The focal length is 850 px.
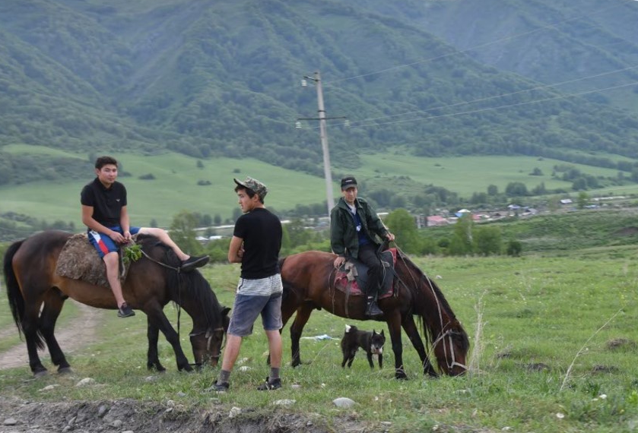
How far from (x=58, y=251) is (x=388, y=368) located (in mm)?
5225

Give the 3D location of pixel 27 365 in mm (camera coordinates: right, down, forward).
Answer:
(-5221, 2670, 15369)

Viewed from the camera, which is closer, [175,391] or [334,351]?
[175,391]

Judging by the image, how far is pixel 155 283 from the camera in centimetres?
1217

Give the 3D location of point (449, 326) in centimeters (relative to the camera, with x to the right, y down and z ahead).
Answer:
(184, 155, 1189)

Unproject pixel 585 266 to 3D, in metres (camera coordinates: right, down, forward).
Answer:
(10.04, 1.88, 31.61)

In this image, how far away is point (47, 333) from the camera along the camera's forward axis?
42.7 feet

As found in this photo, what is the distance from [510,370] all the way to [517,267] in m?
22.5

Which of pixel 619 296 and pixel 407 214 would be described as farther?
pixel 407 214

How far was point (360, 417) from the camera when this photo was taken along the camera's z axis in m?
7.97

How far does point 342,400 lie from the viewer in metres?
8.52

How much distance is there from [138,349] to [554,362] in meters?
8.85

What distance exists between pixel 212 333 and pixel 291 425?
13.4 ft

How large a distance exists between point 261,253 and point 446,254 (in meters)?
48.9

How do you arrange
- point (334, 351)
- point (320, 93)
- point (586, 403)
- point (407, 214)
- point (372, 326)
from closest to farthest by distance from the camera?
point (586, 403), point (334, 351), point (372, 326), point (320, 93), point (407, 214)

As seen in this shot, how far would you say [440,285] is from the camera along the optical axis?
28.8 metres

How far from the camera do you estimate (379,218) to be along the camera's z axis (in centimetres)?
1195

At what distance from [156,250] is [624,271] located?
64.5 ft

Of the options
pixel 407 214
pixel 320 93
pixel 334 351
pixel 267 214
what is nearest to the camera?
pixel 267 214

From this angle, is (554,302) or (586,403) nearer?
(586,403)

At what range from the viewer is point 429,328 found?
12.1 meters

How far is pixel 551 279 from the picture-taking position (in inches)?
1061

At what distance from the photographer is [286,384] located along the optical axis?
10.1 metres
